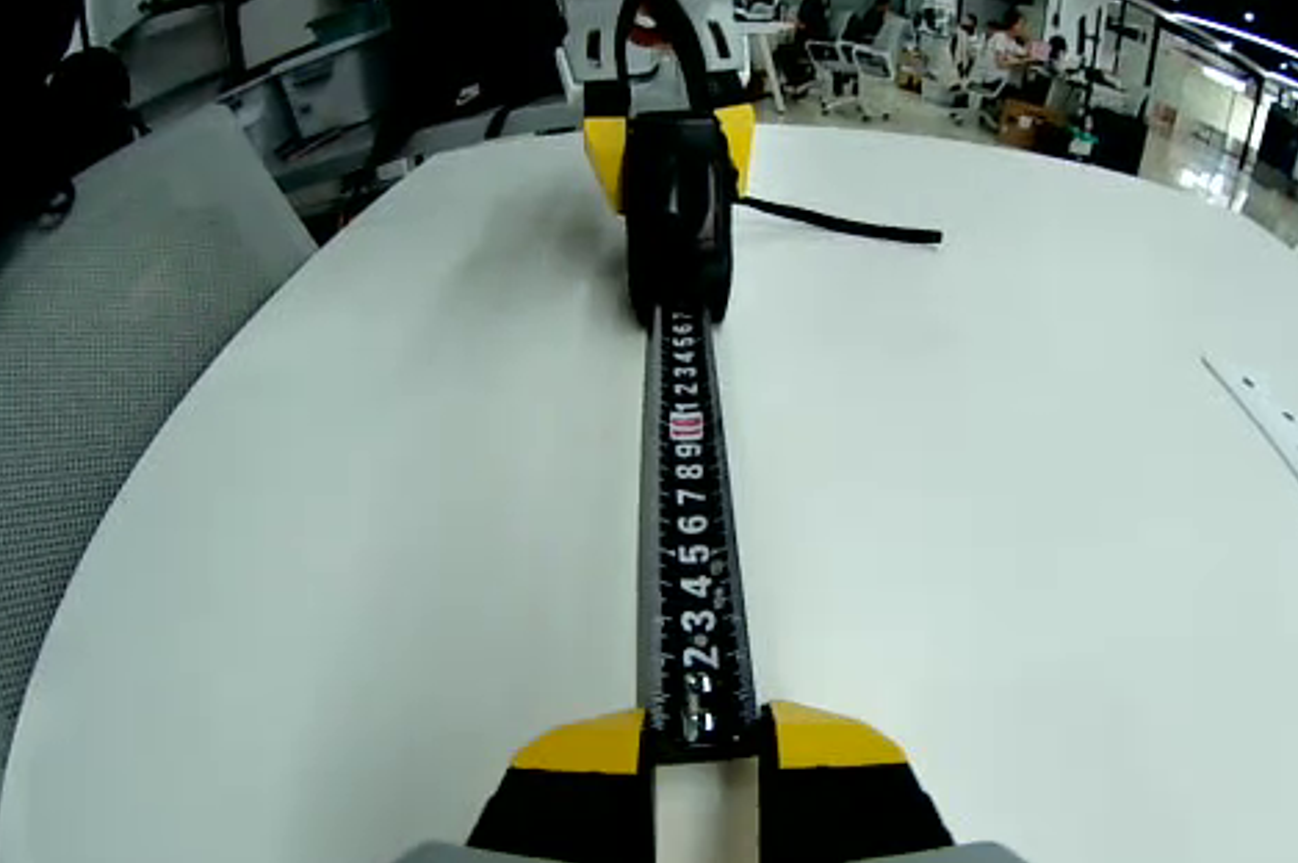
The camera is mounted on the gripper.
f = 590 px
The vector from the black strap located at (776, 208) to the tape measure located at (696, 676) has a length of 295 mm.
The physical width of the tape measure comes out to 25 mm.
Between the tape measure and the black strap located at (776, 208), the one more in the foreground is the tape measure.
